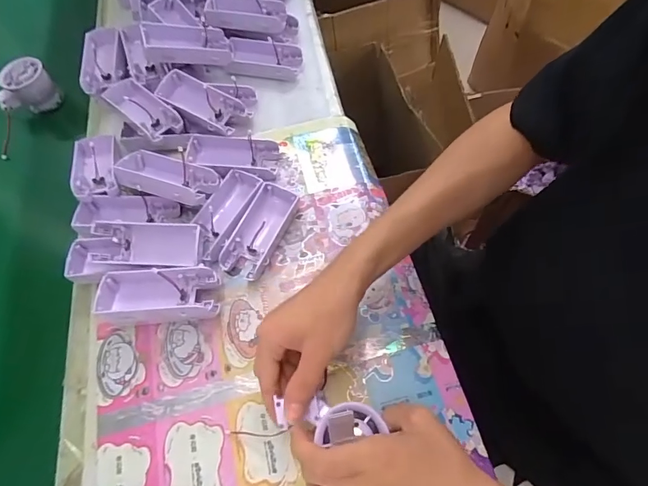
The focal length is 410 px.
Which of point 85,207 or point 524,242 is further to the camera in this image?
point 524,242

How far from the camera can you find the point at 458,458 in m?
0.297

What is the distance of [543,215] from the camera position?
1.617ft

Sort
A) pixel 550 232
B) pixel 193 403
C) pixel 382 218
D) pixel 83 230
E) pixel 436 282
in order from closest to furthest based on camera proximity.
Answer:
pixel 382 218
pixel 193 403
pixel 83 230
pixel 550 232
pixel 436 282

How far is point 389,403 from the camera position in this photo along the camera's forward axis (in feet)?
1.235

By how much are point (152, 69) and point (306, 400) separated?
1.528 feet

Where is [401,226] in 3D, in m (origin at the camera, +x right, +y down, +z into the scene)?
(0.065, -0.014, 0.338)

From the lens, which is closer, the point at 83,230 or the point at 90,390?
the point at 90,390

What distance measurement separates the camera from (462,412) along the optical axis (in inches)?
14.87

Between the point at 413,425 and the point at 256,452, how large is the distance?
0.149 m

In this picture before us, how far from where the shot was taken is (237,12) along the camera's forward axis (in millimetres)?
561

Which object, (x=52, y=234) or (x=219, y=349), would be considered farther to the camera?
(x=52, y=234)

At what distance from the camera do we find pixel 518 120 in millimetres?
369

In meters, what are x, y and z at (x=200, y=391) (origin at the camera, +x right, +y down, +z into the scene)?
(-0.118, 0.143, 0.393)

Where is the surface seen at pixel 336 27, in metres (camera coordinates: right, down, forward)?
(0.028, -0.447, 0.841)

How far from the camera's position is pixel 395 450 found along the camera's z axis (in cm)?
29.3

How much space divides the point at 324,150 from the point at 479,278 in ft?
0.884

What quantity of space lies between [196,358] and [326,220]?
200mm

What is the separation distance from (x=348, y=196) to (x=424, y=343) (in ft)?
0.613

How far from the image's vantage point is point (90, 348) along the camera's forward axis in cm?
41.7

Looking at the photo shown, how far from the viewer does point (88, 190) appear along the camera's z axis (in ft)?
1.529

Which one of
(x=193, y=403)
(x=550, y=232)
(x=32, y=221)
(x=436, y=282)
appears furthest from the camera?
(x=32, y=221)

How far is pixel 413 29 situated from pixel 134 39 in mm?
585
